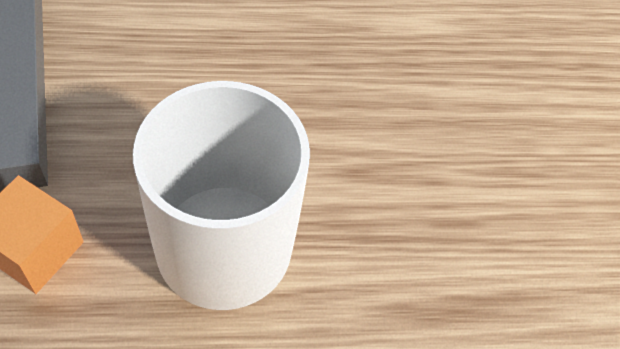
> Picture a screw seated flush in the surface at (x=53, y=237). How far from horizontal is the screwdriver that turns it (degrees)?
Approximately 1 degree.
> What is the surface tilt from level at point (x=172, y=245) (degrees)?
Approximately 89 degrees.
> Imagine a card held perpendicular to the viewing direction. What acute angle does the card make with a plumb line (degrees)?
Approximately 58 degrees.
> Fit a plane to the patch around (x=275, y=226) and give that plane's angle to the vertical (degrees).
Approximately 0 degrees.
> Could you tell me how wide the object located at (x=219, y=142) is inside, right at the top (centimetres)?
Approximately 5.3 cm.
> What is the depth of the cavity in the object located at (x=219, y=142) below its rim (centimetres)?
Approximately 6.8 cm.
